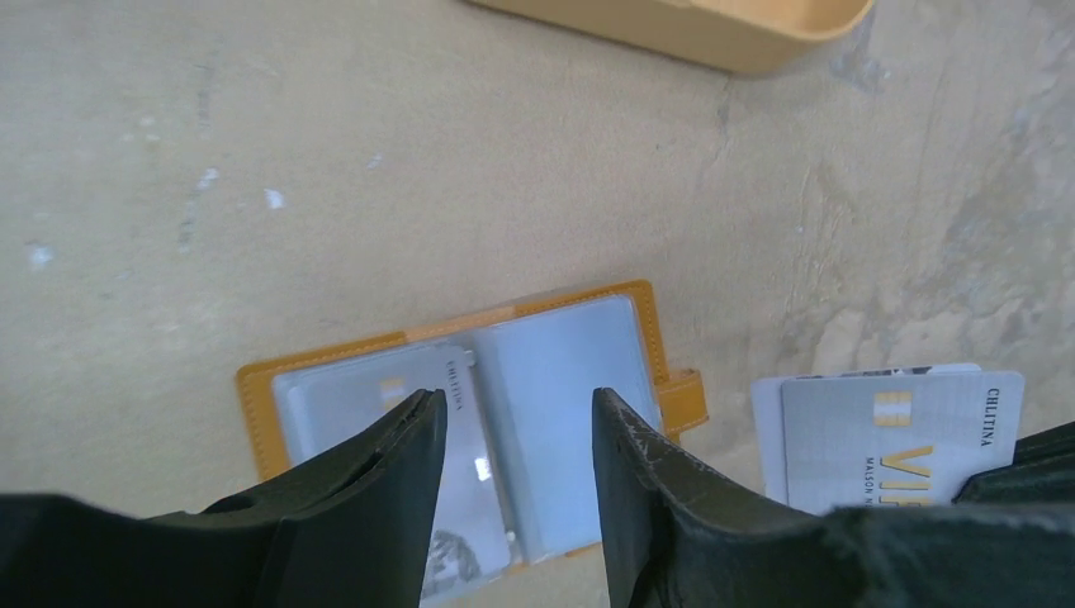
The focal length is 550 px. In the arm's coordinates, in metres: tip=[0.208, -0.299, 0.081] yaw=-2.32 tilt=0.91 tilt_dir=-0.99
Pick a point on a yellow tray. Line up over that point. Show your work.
Yellow tray: pixel (744, 37)
Going straight down, the gripper lands at: (479, 383)
Error right in the image ≈ 0.094 m
Error up in the image ≈ 0.131 m
Image right, in the arm's axes = (cos(yaw), sin(yaw)) = (cos(-2.32), sin(-2.32)) = (-0.681, -0.732)
Image up, in the arm's axes = (-sin(yaw), cos(yaw)) = (0.732, -0.681)
Move = error right × image right + error up × image up = 0.094 × (-0.681, -0.732) + 0.131 × (0.732, -0.681) = (0.032, -0.158) m
New position = tip + move = (0.208, -0.299) + (0.032, -0.158) = (0.240, -0.457) m
Length of the move = √(0.032² + (-0.158)²) = 0.161 m
Lined up before moving (within 0.02 m)? 0.161 ≥ 0.02, so no
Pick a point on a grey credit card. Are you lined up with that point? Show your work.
Grey credit card: pixel (890, 436)
Going straight down, the gripper lands at: (479, 383)
Error right in the image ≈ 0.094 m
Error up in the image ≈ -0.008 m
Image right, in the arm's axes = (cos(yaw), sin(yaw)) = (cos(-2.32), sin(-2.32)) = (-0.681, -0.732)
Image up, in the arm's axes = (-sin(yaw), cos(yaw)) = (0.732, -0.681)
Move = error right × image right + error up × image up = 0.094 × (-0.681, -0.732) + (-0.008) × (0.732, -0.681) = (-0.070, -0.063) m
New position = tip + move = (0.208, -0.299) + (-0.070, -0.063) = (0.138, -0.362) m
Length of the move = √((-0.070)² + (-0.063)²) = 0.094 m
Lined up (within 0.02 m)? 0.094 ≥ 0.02, so no
